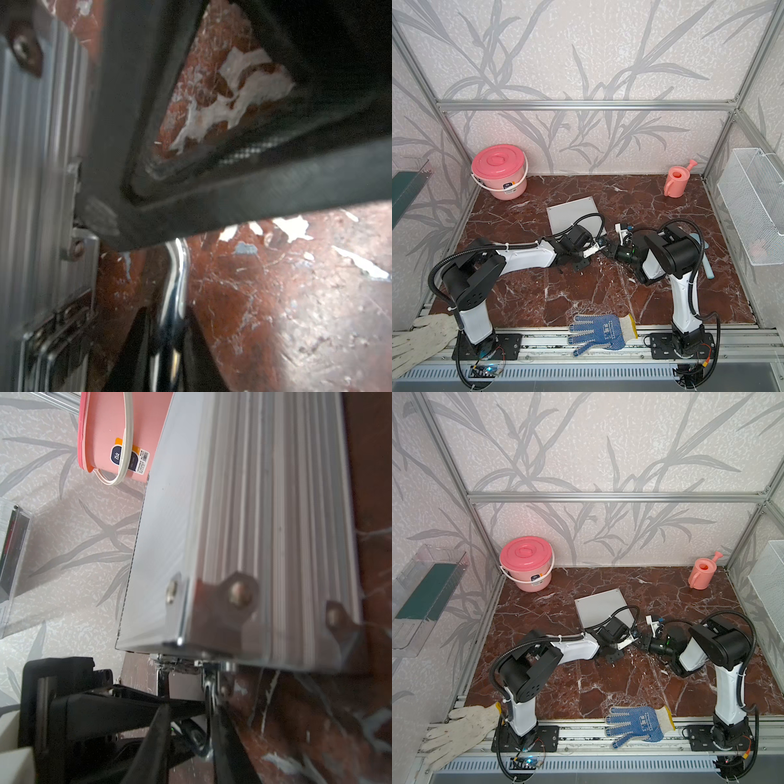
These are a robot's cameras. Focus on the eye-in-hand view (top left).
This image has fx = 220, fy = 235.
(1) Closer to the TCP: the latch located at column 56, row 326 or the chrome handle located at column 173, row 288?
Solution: the chrome handle
